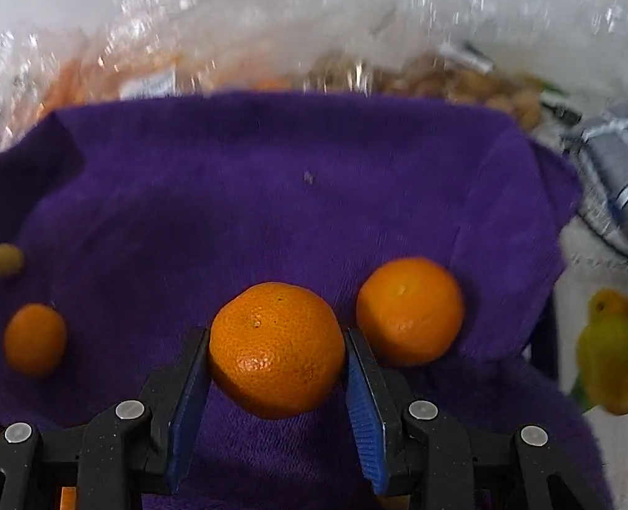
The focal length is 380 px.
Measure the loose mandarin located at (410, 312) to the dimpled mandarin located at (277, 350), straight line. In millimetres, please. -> 50 mm
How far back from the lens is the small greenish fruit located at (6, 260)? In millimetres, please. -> 173 mm
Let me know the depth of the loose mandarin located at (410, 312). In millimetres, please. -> 124 mm
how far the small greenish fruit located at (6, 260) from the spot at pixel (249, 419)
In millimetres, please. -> 172 mm
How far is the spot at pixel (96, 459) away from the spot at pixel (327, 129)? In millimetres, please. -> 190 mm
